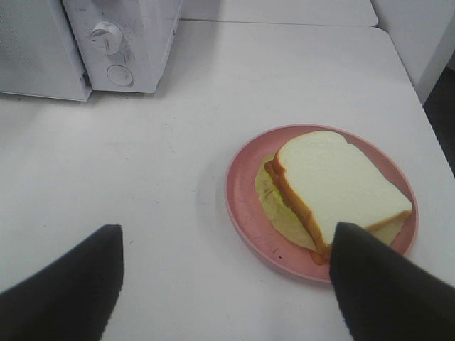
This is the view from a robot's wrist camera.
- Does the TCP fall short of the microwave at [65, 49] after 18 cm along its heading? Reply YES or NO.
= YES
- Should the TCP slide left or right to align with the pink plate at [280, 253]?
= right
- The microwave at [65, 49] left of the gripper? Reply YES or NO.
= YES
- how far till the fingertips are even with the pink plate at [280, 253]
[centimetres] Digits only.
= 21.1
